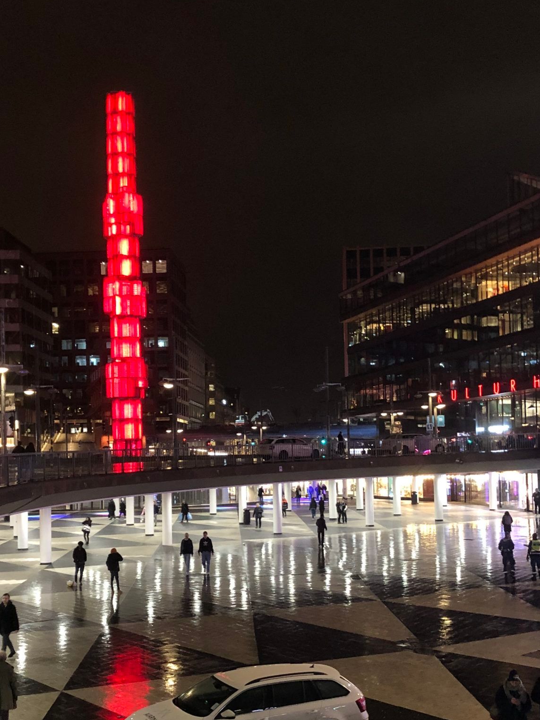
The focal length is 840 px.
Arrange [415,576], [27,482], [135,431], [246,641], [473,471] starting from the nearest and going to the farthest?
[246,641] < [27,482] < [415,576] < [473,471] < [135,431]

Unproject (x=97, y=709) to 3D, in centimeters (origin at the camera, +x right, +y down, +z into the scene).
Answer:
(-303, 615, 1402)

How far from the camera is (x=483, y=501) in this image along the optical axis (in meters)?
66.1

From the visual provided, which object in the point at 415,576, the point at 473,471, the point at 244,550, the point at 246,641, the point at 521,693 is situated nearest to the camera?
the point at 521,693

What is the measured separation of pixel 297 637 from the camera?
19.6m

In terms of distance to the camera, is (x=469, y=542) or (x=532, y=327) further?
(x=532, y=327)

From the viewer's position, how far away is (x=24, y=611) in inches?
894

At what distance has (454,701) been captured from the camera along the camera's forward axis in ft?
47.8

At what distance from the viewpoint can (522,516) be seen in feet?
171

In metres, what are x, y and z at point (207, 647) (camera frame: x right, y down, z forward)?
(-1.41, 6.56, 18.44)

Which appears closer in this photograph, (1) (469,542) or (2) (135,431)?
(1) (469,542)

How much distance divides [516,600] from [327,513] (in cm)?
3413

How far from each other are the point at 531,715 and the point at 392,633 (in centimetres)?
624

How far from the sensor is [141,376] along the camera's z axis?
2417 inches

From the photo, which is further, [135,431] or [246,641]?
[135,431]

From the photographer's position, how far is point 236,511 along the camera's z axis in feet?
205

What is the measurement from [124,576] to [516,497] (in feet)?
121

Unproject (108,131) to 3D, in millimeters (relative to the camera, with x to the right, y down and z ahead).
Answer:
(-12518, -17453, 66459)

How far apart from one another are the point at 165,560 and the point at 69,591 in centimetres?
768

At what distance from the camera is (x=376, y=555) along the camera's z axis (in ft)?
115

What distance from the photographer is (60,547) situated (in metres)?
37.0

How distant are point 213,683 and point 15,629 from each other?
19.1 ft

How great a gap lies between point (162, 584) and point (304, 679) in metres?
16.1
